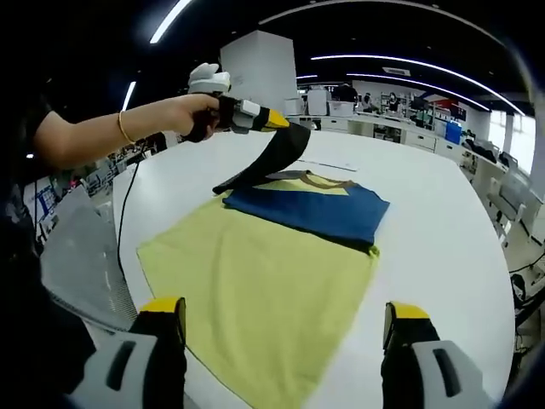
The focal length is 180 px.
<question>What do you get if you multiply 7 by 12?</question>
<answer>84</answer>
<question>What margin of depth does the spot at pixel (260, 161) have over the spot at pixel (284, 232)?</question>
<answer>5.4 cm</answer>
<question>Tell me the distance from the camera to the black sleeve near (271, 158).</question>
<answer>32.8 cm</answer>
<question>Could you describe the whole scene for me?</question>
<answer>A yellow-green, blue and dark garment is spread on a large white table, and an arm reaching in from the left uses a hand-held gripper on its dark part. Two gripper fingers with yellow tips show at the bottom edge of the view. Behind the table is an office or lab space with a dark ceiling, bright strip lights, cluttered desks and chairs.</answer>
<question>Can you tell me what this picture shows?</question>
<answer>It shows a yellow-green garment with a blue section lying on a white table, while a person holding a gripper device lifts a dark part of the fabric.</answer>
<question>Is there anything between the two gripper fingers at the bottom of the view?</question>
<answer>No, the two fingers are apart and don't appear to be holding anything.</answer>
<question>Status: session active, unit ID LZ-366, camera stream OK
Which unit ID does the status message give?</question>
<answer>The unit ID is LZ-366.</answer>
